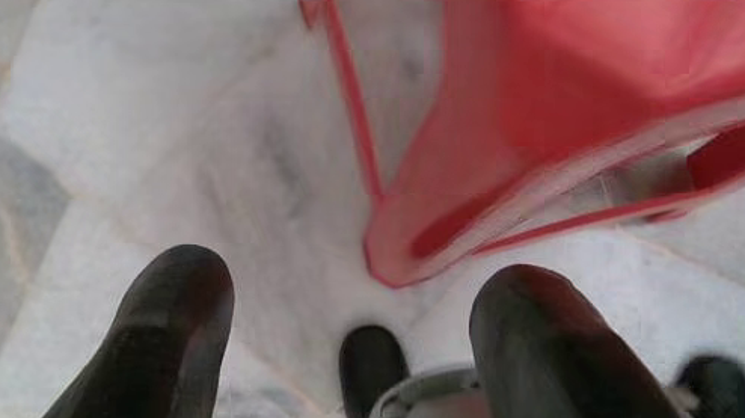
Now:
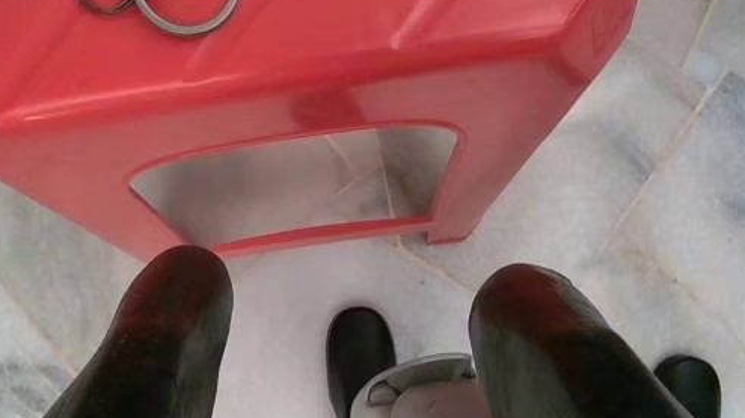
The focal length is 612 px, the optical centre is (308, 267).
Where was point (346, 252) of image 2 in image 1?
[564, 241]
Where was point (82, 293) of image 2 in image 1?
[300, 311]
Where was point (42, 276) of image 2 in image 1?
[258, 299]
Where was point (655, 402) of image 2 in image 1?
on the gripper
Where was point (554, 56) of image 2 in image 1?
out of view
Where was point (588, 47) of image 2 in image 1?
out of view
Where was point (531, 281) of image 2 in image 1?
on the gripper
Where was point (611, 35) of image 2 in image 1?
out of view
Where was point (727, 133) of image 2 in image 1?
out of view
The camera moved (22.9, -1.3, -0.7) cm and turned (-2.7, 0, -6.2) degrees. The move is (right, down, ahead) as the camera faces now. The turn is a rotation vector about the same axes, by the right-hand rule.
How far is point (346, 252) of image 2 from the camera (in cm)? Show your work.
In image 1: (564, 241)
Lens distortion: small
With the camera's turn undone = (564, 241) rotated by (2.7, 0, 6.2) degrees = (567, 240)
Parallax in x = 567 - 346 = 221 px
Pixels from centre = 567 - 308 = 259 px
Depth = (focal length * move right - pixels from centre * move ahead) / parallax = (612 * 22.9 - 259 * (-0.7)) / 221 = (14014.8 - (-181.3)) / 221 = 14196.1 / 221 = 64.2 cm
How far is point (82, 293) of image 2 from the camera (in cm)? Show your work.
In image 1: (300, 311)
Lens distortion: small
With the camera's turn undone = (300, 311) rotated by (2.7, 0, 6.2) degrees = (297, 281)
Parallax in x = 297 - 82 = 215 px
Pixels from centre = 297 - 308 = -11 px
Depth = (focal length * move right - pixels from centre * move ahead) / parallax = (612 * 22.9 - (-11) * (-0.7)) / 215 = (14014.8 - 7.7) / 215 = 14007.1 / 215 = 65.1 cm
